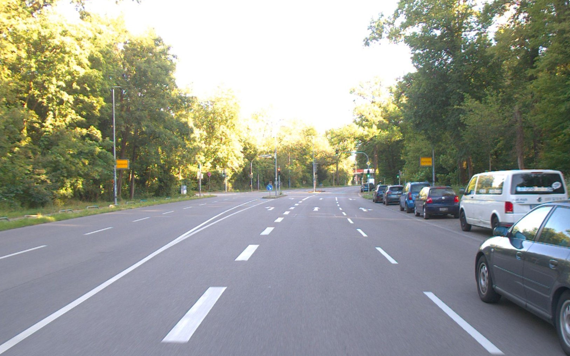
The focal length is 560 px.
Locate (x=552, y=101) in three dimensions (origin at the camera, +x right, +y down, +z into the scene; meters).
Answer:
(14.35, -3.89, 29.75)

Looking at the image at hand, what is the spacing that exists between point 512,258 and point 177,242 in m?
9.90

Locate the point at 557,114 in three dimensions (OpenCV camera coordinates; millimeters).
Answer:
(14573, -3251, 29672)

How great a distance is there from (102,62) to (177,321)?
34025 millimetres

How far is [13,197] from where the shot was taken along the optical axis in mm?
32073

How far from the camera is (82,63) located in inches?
1483

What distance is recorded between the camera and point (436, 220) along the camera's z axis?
24567mm

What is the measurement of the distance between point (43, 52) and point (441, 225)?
1229 inches

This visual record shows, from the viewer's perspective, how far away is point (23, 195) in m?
31.6

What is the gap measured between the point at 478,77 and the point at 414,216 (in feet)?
56.2

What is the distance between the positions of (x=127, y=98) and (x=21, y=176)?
2149 centimetres

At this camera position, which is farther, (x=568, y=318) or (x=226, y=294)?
(x=226, y=294)

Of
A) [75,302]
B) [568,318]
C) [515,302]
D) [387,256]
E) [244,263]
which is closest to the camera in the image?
[568,318]

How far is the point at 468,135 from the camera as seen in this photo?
1396 inches

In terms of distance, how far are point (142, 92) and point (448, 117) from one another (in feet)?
84.4

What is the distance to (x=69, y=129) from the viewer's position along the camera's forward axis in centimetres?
4239

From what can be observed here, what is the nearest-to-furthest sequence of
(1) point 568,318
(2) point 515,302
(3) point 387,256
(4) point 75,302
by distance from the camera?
(1) point 568,318, (2) point 515,302, (4) point 75,302, (3) point 387,256

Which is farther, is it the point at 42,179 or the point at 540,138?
the point at 540,138

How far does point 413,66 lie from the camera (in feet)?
133

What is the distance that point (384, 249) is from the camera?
1336 centimetres

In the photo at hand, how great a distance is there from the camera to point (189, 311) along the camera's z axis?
690cm

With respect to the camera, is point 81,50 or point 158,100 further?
point 158,100

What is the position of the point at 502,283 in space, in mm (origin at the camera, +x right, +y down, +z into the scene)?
(2748, 1269, 7020)
